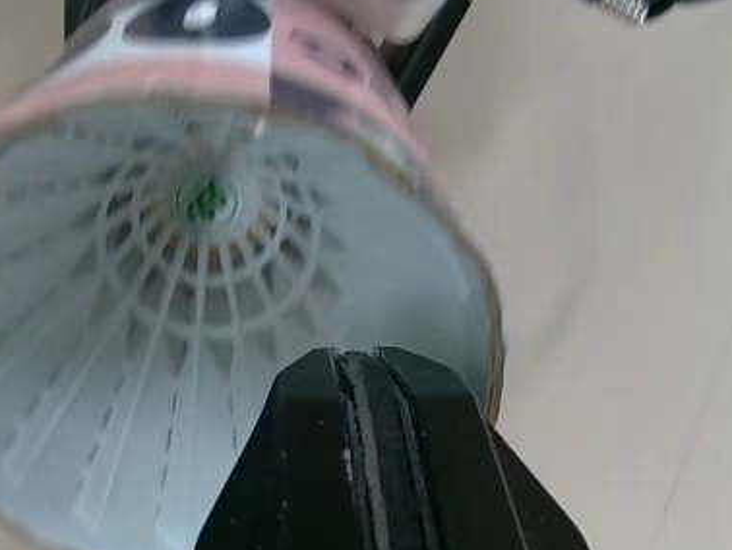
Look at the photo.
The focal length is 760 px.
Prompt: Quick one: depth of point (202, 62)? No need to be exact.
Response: 9 cm

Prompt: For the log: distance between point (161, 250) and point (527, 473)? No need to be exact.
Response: 9 cm

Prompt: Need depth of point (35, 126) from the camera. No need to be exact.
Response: 8 cm

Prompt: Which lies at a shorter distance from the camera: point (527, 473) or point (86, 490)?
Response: Point (527, 473)

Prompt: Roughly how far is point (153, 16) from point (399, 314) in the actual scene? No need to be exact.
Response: 6 cm

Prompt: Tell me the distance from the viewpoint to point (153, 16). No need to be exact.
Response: 9 cm

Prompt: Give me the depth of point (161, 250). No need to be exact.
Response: 14 cm

